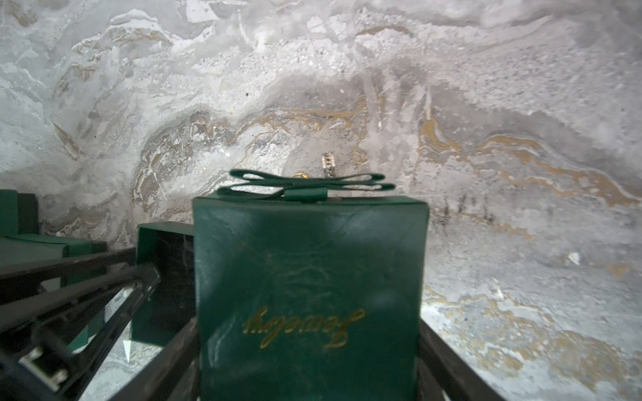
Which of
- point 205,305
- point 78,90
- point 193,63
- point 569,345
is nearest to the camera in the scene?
point 205,305

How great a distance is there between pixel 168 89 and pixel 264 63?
96 millimetres

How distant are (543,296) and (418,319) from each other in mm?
121

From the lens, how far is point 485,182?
0.489 ft

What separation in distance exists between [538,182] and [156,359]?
0.214 meters

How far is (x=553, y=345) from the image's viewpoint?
0.452 feet

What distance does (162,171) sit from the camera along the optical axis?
0.206 meters

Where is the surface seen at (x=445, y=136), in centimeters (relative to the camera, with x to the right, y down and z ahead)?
(9.6, -4.0, 15.5)

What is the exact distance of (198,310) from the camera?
0.080m

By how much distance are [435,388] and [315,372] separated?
0.133ft

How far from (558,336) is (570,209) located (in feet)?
0.240

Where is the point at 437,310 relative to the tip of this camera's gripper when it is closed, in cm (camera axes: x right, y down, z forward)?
(8.8, 2.1, 5.7)

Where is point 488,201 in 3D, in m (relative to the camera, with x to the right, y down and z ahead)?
(0.120, 0.002, 0.148)

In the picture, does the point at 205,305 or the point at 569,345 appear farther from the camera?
the point at 569,345

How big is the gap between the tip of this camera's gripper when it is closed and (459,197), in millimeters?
128

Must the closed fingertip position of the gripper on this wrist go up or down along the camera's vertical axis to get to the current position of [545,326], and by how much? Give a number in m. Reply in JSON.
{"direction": "down", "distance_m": 0.024}

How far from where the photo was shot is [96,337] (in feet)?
0.451

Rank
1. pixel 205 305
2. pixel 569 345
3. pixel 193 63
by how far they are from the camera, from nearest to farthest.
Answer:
pixel 205 305 → pixel 569 345 → pixel 193 63

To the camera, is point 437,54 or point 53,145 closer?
point 437,54

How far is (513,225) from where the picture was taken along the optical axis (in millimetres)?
144

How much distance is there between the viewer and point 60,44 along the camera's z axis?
0.793ft

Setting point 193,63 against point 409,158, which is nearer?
point 409,158

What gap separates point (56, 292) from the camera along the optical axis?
0.123 meters

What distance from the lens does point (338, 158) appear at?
0.561 feet

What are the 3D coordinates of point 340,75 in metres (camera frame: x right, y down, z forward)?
(0.025, -0.088, 0.173)

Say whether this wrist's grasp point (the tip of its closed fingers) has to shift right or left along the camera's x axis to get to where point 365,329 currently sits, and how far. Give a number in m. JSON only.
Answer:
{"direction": "right", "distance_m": 0.020}

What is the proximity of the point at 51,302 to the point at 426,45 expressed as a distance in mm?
271
